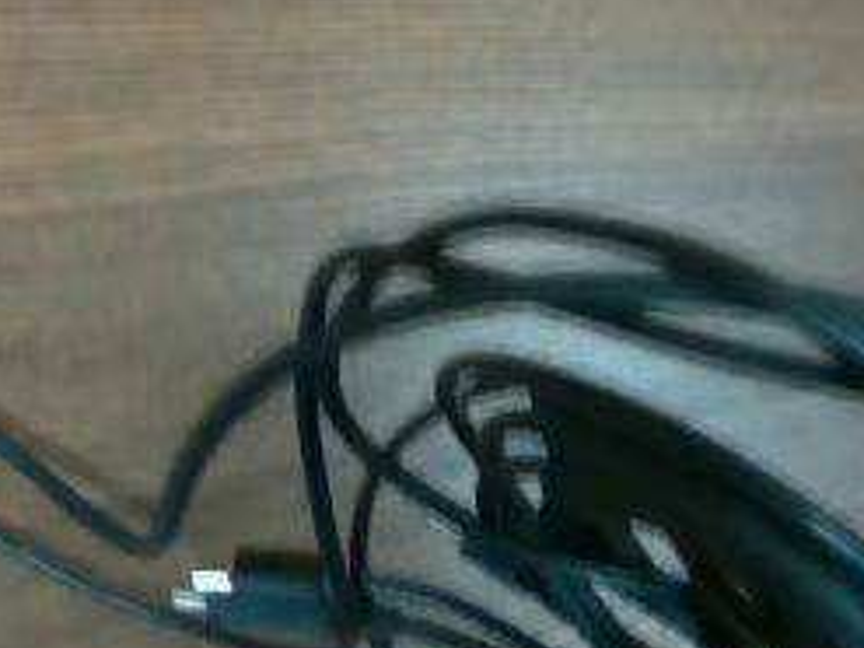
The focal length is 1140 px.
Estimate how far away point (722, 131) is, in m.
0.347
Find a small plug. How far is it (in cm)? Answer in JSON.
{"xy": [257, 600], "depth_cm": 26.4}
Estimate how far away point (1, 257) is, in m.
0.239
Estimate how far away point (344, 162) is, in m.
0.280
